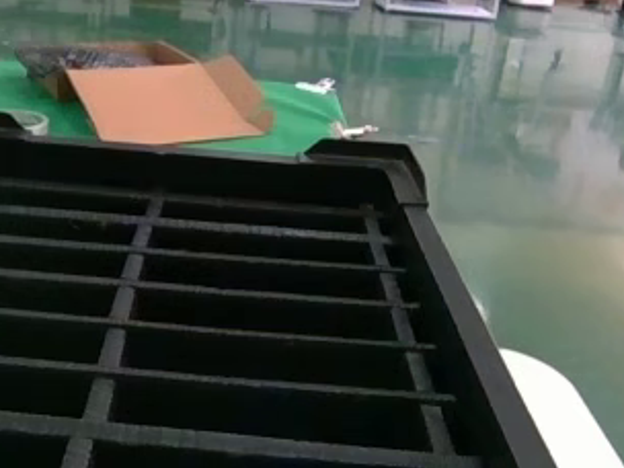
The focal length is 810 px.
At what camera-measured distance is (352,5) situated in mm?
6096

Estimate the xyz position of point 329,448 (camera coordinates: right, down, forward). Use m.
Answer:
(0.006, 0.083, 0.327)

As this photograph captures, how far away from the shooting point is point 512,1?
261.12 inches

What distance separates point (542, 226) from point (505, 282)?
521mm

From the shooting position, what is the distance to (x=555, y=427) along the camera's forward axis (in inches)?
22.02

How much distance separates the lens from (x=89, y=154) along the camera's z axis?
1.737 feet

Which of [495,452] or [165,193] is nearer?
[495,452]

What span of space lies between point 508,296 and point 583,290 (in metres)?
0.278

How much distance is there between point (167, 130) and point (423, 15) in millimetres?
5385

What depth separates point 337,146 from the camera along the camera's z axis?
548 mm

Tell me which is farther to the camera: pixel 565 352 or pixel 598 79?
pixel 598 79

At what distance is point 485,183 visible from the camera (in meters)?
3.336

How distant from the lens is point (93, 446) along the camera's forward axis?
31.0cm

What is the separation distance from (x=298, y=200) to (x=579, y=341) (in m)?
1.975

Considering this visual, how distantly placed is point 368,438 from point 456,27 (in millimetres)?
5865

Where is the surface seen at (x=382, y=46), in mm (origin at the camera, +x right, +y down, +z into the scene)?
(453, -1222, 5240)

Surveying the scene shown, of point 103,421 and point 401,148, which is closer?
point 103,421

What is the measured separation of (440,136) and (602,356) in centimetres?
168.0

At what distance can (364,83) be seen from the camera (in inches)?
173.48

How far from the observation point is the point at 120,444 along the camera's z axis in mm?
314

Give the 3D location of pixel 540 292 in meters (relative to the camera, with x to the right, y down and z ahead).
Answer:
(0.682, 0.170, 2.581)

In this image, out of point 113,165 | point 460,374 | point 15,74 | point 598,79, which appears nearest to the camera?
point 460,374

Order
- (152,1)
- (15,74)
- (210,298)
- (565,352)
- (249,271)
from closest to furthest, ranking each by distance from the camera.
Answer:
1. (210,298)
2. (249,271)
3. (15,74)
4. (565,352)
5. (152,1)
